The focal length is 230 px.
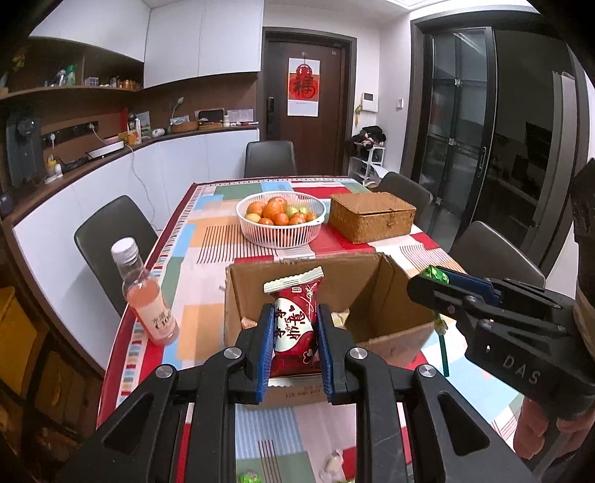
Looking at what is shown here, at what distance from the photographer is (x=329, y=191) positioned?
100.0cm

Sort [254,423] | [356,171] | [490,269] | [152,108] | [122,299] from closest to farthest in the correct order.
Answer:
[254,423] < [490,269] < [122,299] < [152,108] < [356,171]

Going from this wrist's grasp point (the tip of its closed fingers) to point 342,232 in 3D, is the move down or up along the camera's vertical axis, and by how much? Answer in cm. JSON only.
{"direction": "up", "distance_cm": 9.6}

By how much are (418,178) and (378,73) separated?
49.78 inches

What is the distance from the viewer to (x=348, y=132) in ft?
6.952

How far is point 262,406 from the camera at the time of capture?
0.249 meters

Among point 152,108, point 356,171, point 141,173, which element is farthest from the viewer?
point 356,171

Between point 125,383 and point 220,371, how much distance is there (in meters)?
0.357

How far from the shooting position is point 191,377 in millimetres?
68

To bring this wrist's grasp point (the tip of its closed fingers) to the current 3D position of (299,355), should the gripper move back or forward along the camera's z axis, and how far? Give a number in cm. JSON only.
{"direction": "back", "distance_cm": 3.2}

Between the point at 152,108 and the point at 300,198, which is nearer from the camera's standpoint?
the point at 300,198

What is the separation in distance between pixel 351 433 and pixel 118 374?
38.1 cm

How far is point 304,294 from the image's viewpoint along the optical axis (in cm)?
11.6

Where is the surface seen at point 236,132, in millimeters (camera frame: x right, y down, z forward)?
(-482, -1000, 1668)

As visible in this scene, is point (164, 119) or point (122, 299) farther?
point (164, 119)

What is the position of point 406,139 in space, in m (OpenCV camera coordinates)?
(0.973, -0.987, 1.643)

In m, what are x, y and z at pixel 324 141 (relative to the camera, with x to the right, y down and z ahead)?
(0.328, -1.233, 2.303)

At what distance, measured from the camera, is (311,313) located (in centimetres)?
11.1

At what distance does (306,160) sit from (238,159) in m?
0.885

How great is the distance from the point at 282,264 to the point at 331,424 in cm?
23.5

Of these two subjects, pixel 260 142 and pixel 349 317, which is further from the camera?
pixel 260 142

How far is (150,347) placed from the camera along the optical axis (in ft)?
1.060

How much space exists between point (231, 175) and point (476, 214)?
77.54 inches

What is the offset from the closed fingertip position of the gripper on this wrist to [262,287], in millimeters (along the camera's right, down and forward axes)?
(-44, 13, 184)

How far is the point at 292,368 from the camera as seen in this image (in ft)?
0.318

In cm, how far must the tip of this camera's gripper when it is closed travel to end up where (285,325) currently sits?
2.7

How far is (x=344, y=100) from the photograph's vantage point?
1989 millimetres
